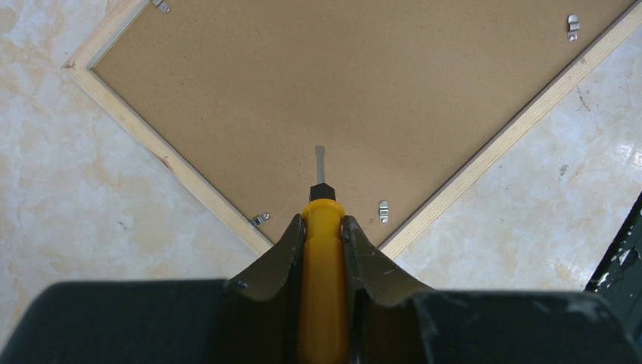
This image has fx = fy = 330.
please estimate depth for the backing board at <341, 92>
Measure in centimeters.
29.7

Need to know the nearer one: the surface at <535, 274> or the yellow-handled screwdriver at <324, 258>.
yellow-handled screwdriver at <324, 258>

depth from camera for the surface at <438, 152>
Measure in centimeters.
30.2

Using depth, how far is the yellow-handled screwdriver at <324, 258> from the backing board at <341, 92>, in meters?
0.217

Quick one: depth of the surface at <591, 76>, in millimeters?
300

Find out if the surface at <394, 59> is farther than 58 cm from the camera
no

